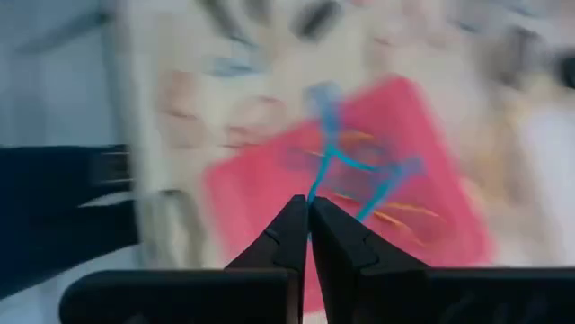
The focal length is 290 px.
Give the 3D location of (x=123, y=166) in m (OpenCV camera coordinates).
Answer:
(-0.247, 0.009, 0.442)

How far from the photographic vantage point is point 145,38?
47.0 centimetres

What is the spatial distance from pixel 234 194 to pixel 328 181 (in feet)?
0.434

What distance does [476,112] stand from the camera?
0.309 metres

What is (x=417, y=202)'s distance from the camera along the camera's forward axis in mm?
327

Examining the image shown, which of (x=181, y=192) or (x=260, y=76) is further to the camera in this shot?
(x=181, y=192)

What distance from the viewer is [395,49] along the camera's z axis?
338 mm

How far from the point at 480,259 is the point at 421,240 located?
5.8 cm

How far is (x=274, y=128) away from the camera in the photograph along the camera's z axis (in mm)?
389

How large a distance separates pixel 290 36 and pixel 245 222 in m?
0.255

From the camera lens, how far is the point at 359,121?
0.350 metres

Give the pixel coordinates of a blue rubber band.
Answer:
(329,135)

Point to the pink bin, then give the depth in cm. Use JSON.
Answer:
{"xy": [431, 207], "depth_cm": 32.1}

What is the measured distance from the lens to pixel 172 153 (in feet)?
1.459

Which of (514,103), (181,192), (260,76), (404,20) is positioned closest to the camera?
(514,103)

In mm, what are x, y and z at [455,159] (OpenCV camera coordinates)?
(184, -2, 315)

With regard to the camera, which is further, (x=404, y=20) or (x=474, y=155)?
(x=404, y=20)

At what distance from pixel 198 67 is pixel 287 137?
0.581 feet

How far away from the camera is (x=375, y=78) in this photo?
0.345 m
